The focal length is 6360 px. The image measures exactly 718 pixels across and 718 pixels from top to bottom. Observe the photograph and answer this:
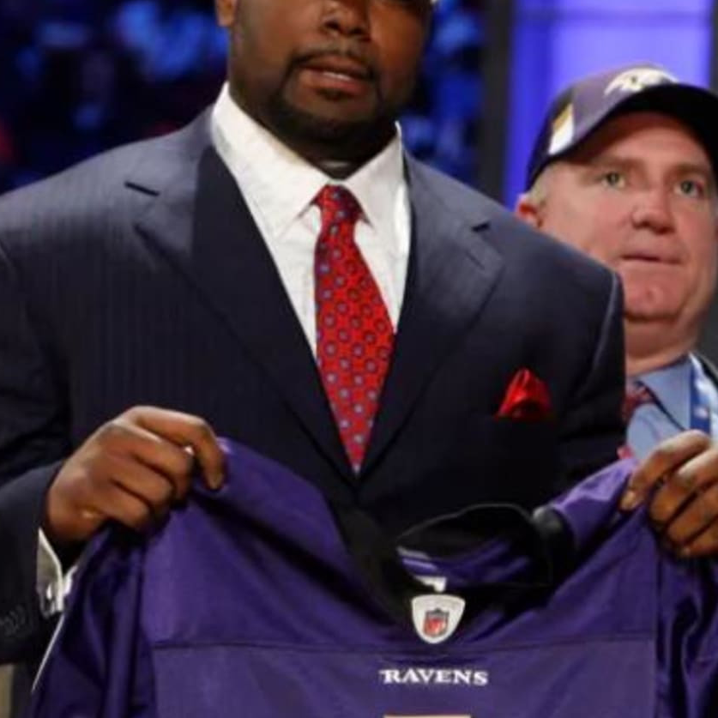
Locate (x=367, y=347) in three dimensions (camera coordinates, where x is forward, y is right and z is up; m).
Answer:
(6.26, 0.01, 0.01)

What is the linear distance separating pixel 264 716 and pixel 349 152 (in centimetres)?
82

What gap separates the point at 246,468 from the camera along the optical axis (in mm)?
5743

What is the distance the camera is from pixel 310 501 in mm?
5786

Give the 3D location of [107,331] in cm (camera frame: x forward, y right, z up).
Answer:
(611, -24, 3)

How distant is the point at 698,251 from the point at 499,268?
1712 millimetres

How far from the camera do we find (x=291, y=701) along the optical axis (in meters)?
5.78

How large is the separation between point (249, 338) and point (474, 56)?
10.5 m

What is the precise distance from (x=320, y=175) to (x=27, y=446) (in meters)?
0.51

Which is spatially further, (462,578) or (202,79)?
(202,79)

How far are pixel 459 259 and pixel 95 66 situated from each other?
10451 millimetres

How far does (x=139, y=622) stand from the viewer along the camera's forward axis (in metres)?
5.75

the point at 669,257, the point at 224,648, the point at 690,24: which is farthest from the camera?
the point at 690,24

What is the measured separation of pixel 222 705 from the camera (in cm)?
574

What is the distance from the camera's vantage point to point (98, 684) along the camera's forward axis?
5744 millimetres

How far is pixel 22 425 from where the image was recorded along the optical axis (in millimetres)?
6014

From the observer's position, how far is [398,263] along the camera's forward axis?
21.1 feet

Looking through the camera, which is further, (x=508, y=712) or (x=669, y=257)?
(x=669, y=257)

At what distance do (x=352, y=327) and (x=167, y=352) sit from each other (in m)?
0.21

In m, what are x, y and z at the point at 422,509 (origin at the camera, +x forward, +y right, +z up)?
(6.18, 0.06, -0.15)

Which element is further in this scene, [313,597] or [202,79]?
[202,79]

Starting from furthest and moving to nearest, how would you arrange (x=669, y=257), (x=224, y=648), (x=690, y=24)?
(x=690, y=24) → (x=669, y=257) → (x=224, y=648)

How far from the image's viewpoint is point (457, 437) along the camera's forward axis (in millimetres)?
6226
